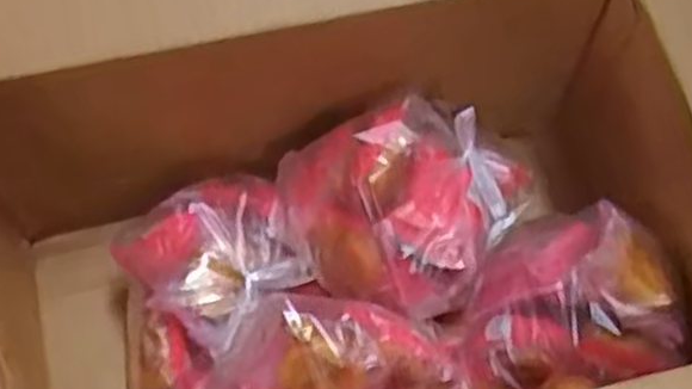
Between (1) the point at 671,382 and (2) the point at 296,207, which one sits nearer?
(1) the point at 671,382

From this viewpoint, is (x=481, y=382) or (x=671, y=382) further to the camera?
(x=481, y=382)

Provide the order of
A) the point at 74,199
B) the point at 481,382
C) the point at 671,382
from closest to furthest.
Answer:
the point at 671,382 → the point at 481,382 → the point at 74,199

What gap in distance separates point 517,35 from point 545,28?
0.065 ft

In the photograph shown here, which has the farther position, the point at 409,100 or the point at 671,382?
the point at 409,100

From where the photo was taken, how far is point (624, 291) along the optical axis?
579 mm

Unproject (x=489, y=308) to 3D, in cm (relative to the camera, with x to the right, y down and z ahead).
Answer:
(9.6, 7.6, 63.0)

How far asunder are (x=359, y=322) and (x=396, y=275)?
0.05 metres

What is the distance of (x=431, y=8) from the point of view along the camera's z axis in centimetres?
59.8

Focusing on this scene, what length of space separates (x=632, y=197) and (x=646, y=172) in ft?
0.09

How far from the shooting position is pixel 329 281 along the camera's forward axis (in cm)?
64.8

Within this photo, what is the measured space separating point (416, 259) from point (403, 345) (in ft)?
0.21

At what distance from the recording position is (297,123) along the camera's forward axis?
2.291 feet

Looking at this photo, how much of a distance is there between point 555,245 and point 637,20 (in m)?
0.16

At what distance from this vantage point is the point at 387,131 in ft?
2.10

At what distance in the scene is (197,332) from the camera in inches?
25.62

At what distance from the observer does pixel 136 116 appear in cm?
63.6

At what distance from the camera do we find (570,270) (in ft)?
1.96

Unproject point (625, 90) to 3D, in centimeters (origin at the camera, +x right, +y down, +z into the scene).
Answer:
(19.2, -7.2, 64.8)

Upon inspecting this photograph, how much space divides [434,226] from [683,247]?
17.3 cm

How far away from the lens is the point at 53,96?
585 mm

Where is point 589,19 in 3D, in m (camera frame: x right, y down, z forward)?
(0.165, -0.118, 0.640)

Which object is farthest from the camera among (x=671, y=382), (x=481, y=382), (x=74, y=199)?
(x=74, y=199)
